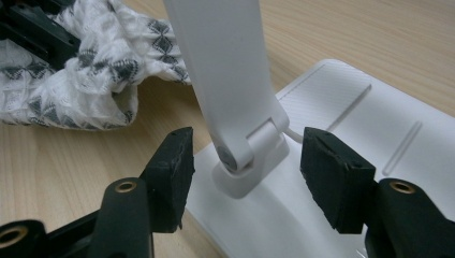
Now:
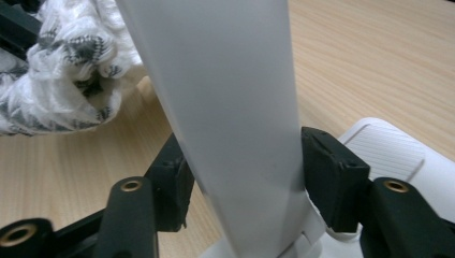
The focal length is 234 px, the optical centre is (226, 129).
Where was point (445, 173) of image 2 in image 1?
[386, 95]
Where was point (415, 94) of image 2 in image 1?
[366, 46]
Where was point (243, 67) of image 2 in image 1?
out of view
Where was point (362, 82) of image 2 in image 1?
[321, 39]
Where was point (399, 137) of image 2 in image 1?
[350, 71]
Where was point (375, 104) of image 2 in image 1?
[332, 55]
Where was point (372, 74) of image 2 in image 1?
[330, 33]
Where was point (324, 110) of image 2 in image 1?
[289, 61]
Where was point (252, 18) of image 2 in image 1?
out of view
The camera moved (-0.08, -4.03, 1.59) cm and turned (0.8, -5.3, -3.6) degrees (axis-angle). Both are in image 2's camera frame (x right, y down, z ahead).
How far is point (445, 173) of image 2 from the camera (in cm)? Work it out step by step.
Match in image 1: (386, 95)
Lens distortion: small
With the camera's turn undone = (386, 95) rotated by (-0.8, 5.3, 3.6) degrees = (422, 108)
Disparity in y = 108 - 173 = -65 px
Pixels from centre = 108 - 129 = -21 px
Depth = (focal length * move down - pixels from centre * move ahead) / disparity = (234 * (-4.03) - (-21) * 1.59) / (-65) = (-943.02 - (-33.39)) / (-65) = -909.63 / (-65) = 14.0 cm
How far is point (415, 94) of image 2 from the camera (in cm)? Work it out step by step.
Match in image 1: (366, 46)
Lens distortion: small
With the camera's turn undone = (366, 46) rotated by (-0.8, 5.3, 3.6) degrees = (402, 55)
Disparity in y = 55 - 94 = -39 px
Pixels from centre = 55 - 129 = -74 px
Depth = (focal length * move down - pixels from centre * move ahead) / disparity = (234 * (-4.03) - (-74) * 1.59) / (-39) = (-943.02 - (-117.66)) / (-39) = -825.36 / (-39) = 21.2 cm
